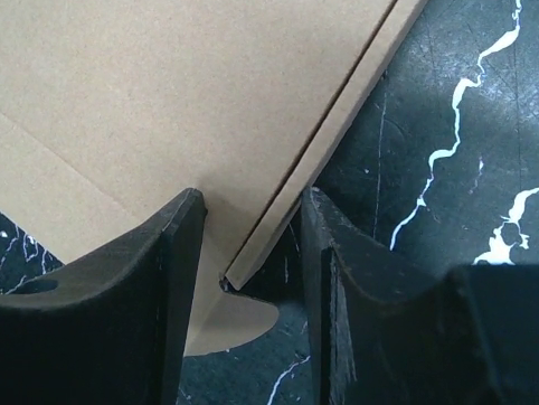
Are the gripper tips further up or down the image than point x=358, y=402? up
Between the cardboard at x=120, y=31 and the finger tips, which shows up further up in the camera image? the cardboard at x=120, y=31
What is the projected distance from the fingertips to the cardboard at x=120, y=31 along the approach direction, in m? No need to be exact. 0.05 m
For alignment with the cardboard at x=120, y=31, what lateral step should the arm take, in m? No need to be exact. 0.04 m to the left
